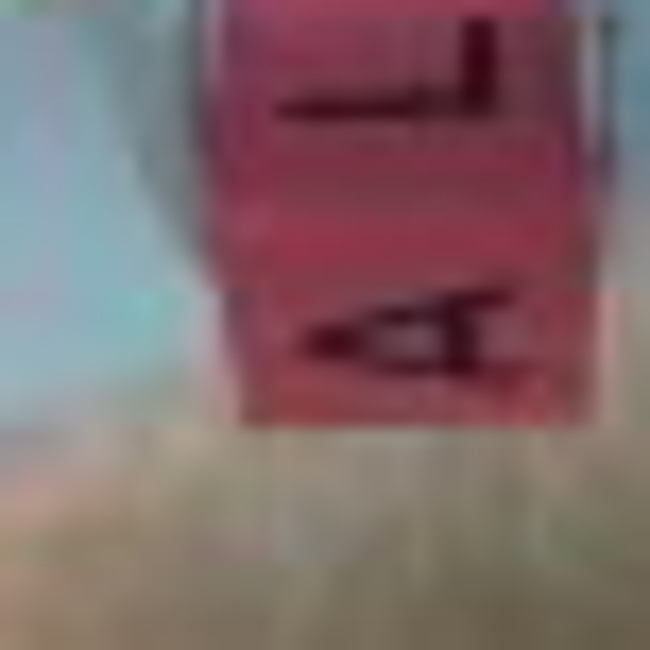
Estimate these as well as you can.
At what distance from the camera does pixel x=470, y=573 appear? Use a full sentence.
Looking through the camera, pixel x=470, y=573 is about 0.276m away.
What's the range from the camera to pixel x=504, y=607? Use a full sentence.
The distance from the camera to pixel x=504, y=607 is 0.271m.
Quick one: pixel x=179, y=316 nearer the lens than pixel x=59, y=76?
no
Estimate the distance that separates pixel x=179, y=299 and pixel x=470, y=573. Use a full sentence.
From pixel x=179, y=299 to pixel x=470, y=573 it is 0.065m.
